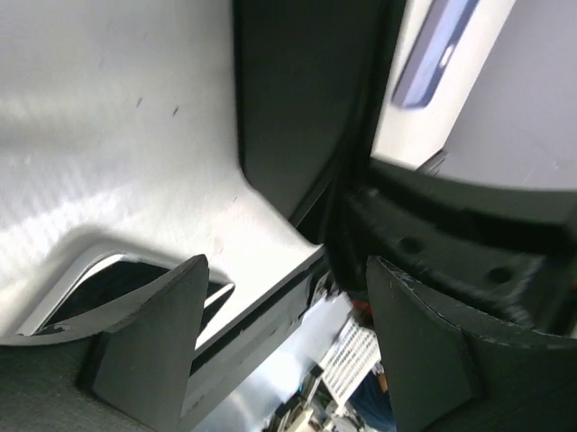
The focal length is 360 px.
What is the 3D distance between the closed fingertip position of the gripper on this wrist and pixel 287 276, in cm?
23.2

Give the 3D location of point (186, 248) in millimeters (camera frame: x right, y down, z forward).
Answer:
(-63, 16, 211)

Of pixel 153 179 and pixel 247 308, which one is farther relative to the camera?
pixel 247 308

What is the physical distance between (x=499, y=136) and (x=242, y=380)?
55.5 cm

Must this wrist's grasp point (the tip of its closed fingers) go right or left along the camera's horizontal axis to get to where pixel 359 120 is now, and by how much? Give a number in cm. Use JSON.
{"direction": "right", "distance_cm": 2.6}

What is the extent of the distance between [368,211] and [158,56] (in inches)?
4.03

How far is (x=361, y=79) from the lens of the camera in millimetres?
116

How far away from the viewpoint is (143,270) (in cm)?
18.0

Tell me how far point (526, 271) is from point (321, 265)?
1.091 feet

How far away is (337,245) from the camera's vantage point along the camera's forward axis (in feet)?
0.583

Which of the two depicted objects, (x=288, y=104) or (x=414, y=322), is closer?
(x=414, y=322)

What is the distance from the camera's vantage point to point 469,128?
0.616 meters

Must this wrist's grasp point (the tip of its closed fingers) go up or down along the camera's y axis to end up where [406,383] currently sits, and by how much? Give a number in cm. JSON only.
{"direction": "down", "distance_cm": 2.9}

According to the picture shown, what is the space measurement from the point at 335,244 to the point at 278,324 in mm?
278

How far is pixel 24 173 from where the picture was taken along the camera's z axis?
0.388 feet

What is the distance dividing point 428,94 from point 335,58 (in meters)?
0.291

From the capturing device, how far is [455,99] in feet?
1.660

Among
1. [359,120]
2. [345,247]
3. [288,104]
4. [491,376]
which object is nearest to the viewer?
[491,376]

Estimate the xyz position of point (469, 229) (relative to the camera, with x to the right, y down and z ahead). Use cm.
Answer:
(7.2, 0.3, 14.1)

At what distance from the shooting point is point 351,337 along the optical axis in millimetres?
837

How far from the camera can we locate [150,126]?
145 mm

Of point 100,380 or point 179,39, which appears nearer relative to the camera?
point 100,380

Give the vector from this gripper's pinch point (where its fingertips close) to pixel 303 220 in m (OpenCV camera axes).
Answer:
(0.008, -0.018, 0.032)

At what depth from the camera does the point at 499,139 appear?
23.30 inches

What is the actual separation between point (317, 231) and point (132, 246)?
0.304 feet

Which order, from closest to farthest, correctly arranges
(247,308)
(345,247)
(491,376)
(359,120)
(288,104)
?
(491,376), (359,120), (288,104), (345,247), (247,308)

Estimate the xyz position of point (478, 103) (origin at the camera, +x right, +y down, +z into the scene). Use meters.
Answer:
(0.312, -0.198, 0.584)
